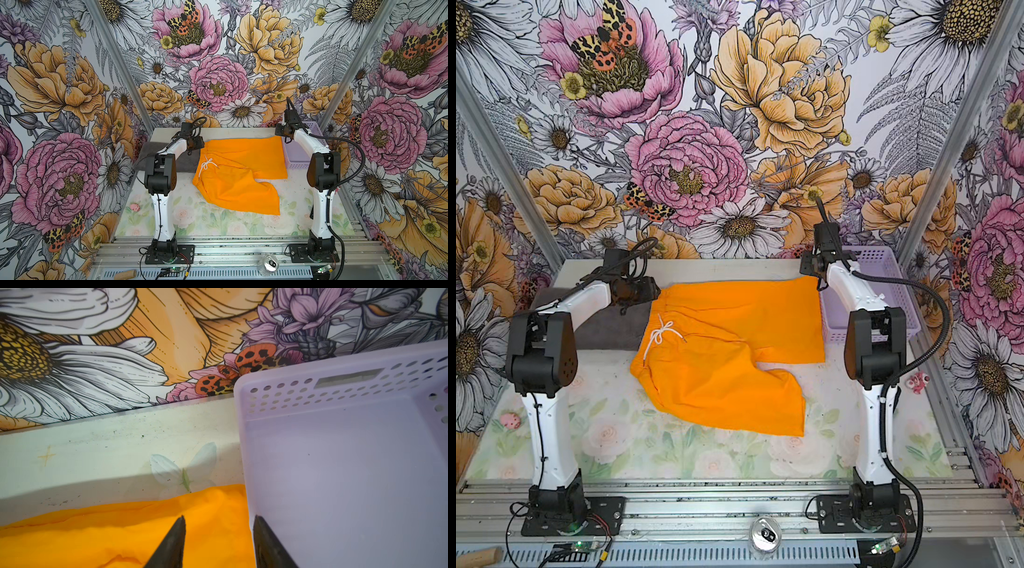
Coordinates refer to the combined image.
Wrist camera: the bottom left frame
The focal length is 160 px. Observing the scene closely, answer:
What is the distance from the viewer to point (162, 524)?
0.610ft

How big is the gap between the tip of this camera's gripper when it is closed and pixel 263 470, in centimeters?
13.2

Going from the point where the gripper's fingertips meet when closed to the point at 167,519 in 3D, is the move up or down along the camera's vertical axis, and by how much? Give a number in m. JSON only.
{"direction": "down", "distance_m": 0.042}

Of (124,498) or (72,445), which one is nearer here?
(124,498)

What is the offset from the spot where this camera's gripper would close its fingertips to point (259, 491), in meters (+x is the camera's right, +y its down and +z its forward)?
(0.053, 0.018, 0.110)

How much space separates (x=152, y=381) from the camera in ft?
0.759

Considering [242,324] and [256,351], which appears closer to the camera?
[242,324]

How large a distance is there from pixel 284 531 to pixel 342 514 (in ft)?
0.235

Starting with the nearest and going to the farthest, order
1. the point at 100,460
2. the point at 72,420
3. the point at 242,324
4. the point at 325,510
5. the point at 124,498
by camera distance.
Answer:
the point at 242,324 → the point at 325,510 → the point at 124,498 → the point at 100,460 → the point at 72,420

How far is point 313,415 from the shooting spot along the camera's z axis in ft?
0.733

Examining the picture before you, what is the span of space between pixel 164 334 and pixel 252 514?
0.624 ft

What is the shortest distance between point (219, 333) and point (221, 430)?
0.391 ft

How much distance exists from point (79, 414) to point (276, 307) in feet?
1.159

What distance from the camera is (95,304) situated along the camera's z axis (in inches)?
5.32

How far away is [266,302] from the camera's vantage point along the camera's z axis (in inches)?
5.89

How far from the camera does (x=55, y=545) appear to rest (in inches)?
7.41

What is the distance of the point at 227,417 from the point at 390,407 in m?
0.223

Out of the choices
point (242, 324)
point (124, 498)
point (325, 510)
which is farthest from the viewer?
point (124, 498)

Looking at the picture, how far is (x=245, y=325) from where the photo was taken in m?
0.168

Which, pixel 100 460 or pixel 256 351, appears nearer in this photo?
pixel 256 351

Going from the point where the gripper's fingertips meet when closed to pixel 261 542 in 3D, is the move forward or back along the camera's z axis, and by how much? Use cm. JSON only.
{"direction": "back", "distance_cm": 1.8}

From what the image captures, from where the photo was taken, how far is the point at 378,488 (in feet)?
0.619

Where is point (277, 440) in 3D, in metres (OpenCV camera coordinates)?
(0.081, 0.006, 0.220)

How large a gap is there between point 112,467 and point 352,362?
336 millimetres

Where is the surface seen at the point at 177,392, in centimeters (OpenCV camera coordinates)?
(-7.1, -6.8, 26.4)

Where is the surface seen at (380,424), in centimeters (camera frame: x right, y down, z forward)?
(21.4, -1.5, 20.8)

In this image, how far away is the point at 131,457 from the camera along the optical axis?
0.812 feet
